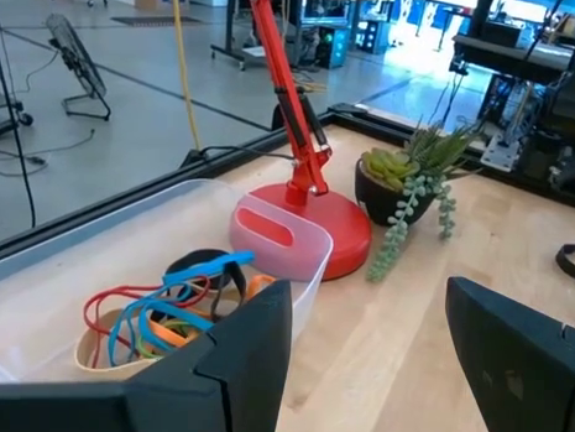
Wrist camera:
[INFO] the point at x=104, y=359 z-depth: 28 cm
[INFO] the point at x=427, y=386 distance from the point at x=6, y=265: 34 cm
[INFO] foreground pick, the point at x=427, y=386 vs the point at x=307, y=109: the point at x=427, y=386
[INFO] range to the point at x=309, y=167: 40 cm
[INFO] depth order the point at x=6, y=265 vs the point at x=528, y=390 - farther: the point at x=6, y=265
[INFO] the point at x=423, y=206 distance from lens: 44 cm
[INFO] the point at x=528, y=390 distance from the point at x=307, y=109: 38 cm
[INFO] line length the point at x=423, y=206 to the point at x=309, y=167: 14 cm
